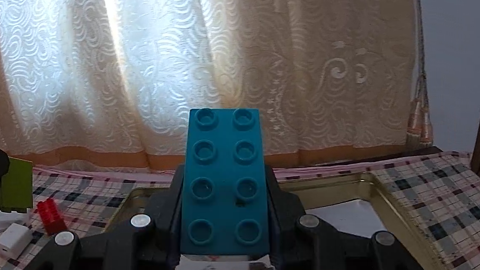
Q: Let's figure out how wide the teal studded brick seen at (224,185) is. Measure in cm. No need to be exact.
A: 3 centimetres
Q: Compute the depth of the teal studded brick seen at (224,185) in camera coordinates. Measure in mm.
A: 92 millimetres
